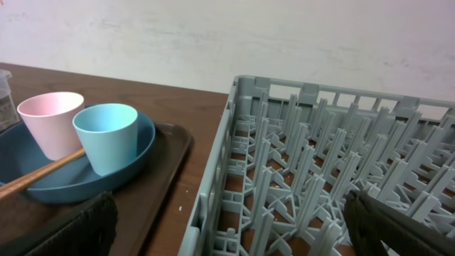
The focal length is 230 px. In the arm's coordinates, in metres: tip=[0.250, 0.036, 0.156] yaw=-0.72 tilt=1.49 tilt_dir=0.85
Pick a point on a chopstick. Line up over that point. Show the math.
Chopstick: at (21, 183)
Going straight down, the gripper lands: below the image
Offset right in the image ≈ -0.201 m
Offset up in the image ≈ 0.106 m
Image right, in the arm's axes = (cos(yaw), sin(yaw)) = (cos(-0.72), sin(-0.72)) = (0.752, -0.659)
Image up, in the arm's axes = (-sin(yaw), cos(yaw)) = (0.659, 0.752)
Move = offset right × image right + offset up × image up = -0.201 × (0.752, -0.659) + 0.106 × (0.659, 0.752) = (-0.081, 0.212) m
Goal = tip + move = (0.250, 0.036) + (-0.081, 0.212) = (0.169, 0.248) m
Length of the move = √((-0.081)² + 0.212²) = 0.227 m
Lined up before the move (within 0.02 m)? 0.227 ≥ 0.02, so no
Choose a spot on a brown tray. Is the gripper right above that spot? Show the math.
Brown tray: at (25, 213)
Going straight down, the gripper lands: below the image
Offset right in the image ≈ -0.223 m
Offset up in the image ≈ 0.115 m
Image right, in the arm's axes = (cos(yaw), sin(yaw)) = (cos(-0.72), sin(-0.72)) = (0.752, -0.659)
Image up, in the arm's axes = (-sin(yaw), cos(yaw)) = (0.659, 0.752)
Move = offset right × image right + offset up × image up = -0.223 × (0.752, -0.659) + 0.115 × (0.659, 0.752) = (-0.092, 0.233) m
Goal = tip + move = (0.250, 0.036) + (-0.092, 0.233) = (0.158, 0.269) m
Length of the move = √((-0.092)² + 0.233²) = 0.251 m
Lined up (within 0.02 m)? 0.251 ≥ 0.02, so no
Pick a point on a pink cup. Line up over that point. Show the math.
Pink cup: at (40, 116)
Going straight down, the gripper lands: below the image
Offset right in the image ≈ -0.227 m
Offset up in the image ≈ 0.186 m
Image right, in the arm's axes = (cos(yaw), sin(yaw)) = (cos(-0.72), sin(-0.72)) = (0.752, -0.659)
Image up, in the arm's axes = (-sin(yaw), cos(yaw)) = (0.659, 0.752)
Move = offset right × image right + offset up × image up = -0.227 × (0.752, -0.659) + 0.186 × (0.659, 0.752) = (-0.048, 0.289) m
Goal = tip + move = (0.250, 0.036) + (-0.048, 0.289) = (0.202, 0.325) m
Length of the move = √((-0.048)² + 0.289²) = 0.293 m
Lined up before the move (within 0.02 m)? 0.293 ≥ 0.02, so no
